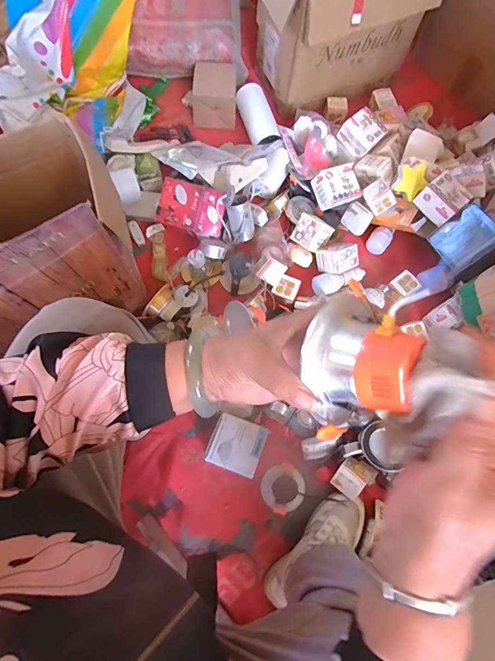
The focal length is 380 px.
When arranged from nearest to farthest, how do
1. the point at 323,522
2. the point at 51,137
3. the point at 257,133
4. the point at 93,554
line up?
1. the point at 93,554
2. the point at 51,137
3. the point at 323,522
4. the point at 257,133

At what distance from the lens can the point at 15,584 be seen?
0.713 ft

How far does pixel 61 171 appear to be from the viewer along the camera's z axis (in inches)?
27.70

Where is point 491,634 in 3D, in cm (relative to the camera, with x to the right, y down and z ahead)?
(34.0, 42.4, 53.5)

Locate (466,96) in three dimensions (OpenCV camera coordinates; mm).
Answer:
(632, -676, 1105)

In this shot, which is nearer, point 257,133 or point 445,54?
point 257,133

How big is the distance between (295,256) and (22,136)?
565 millimetres

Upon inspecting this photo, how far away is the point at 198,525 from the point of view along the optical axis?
74.7cm

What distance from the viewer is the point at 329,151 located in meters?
0.910

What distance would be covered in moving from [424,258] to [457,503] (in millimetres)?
823

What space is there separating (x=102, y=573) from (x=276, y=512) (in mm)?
567

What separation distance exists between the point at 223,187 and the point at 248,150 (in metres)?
0.137

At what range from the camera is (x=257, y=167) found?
88.0cm

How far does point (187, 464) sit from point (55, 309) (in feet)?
1.613

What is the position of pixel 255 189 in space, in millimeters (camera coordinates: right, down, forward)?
(19, -343, 927)

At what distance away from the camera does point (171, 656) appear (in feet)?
0.770

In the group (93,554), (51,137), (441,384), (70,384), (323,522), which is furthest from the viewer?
(323,522)

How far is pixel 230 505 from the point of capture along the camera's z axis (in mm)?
763

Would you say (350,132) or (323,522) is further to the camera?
(350,132)

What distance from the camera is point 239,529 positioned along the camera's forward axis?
0.751 m

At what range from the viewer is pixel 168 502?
759 mm

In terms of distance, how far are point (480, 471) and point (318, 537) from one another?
1.864ft

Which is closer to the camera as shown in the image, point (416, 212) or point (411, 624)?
point (411, 624)
